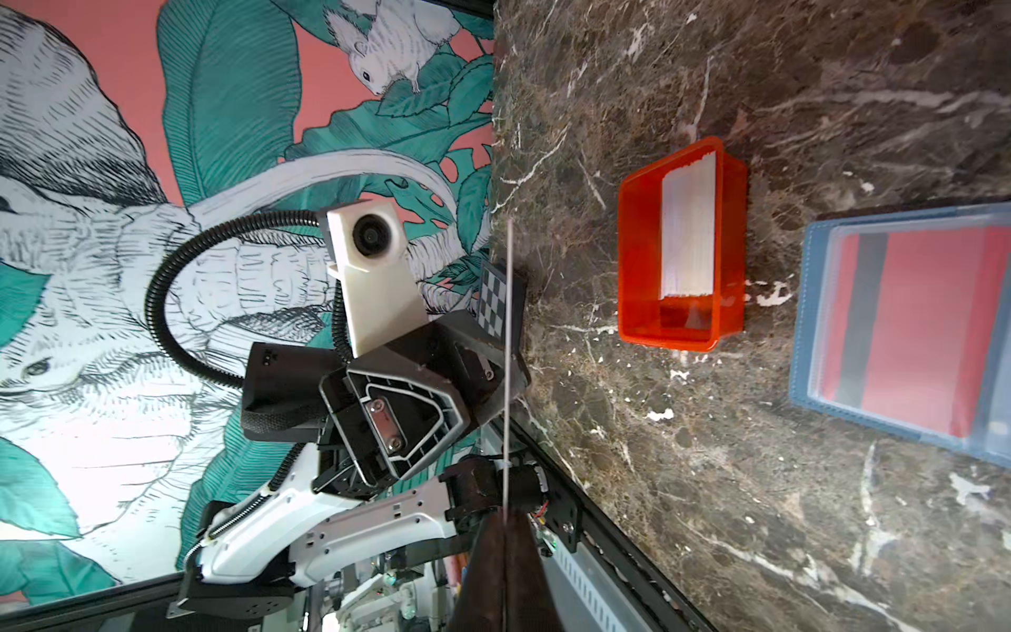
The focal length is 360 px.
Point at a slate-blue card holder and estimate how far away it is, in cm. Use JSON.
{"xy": [804, 328], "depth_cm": 21.5}
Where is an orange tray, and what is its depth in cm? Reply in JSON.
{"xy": [635, 246], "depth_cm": 31.3}
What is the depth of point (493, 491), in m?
0.476
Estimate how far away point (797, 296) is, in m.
0.223
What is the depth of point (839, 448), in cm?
20.6
